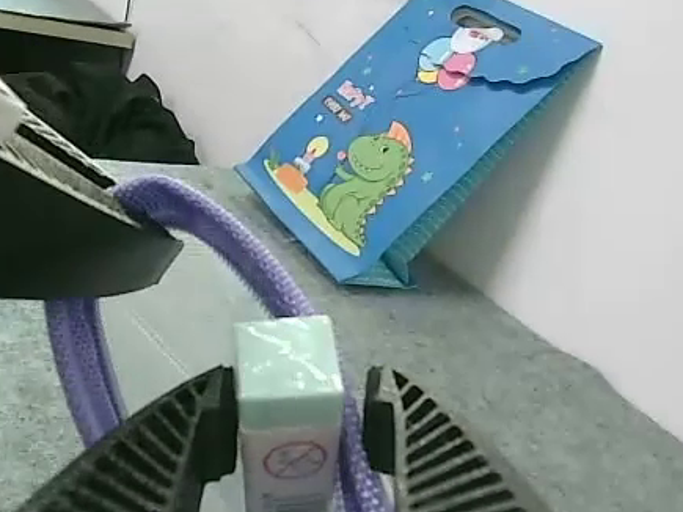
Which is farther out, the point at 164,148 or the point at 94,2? point at 94,2
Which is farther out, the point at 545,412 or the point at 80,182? point at 545,412
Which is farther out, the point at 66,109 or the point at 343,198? point at 66,109
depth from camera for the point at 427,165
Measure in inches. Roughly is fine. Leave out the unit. 22
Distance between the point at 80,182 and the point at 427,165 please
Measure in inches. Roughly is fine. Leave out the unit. 17
